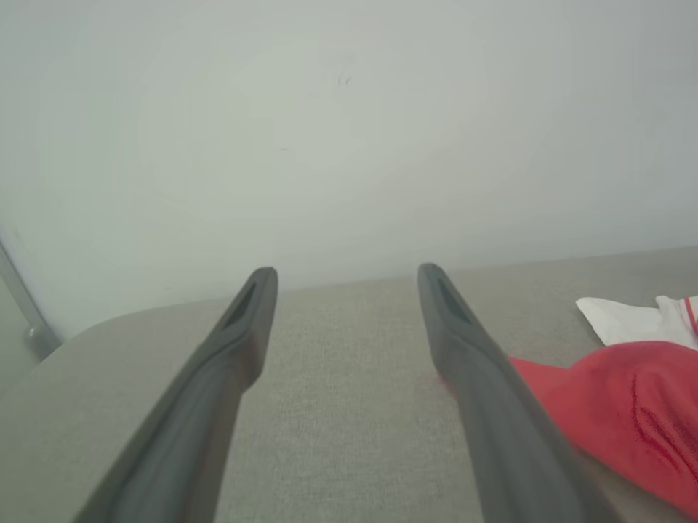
Q1. Give me the range from the camera to the surface at [190, 172]. Measure in cm. Leave out the unit.
A1. 58.9

Q2. the camera and the surface at [494, 303] less than 89 centimeters apart?
A2. Yes.

Q3. depth of the surface at [568, 272]
Measure in cm. Leave out the unit.
A3. 42.1

Q4. Guess how far the surface at [215, 202] is from the lens. Measure in cm. Leave out the unit.
A4. 61.1

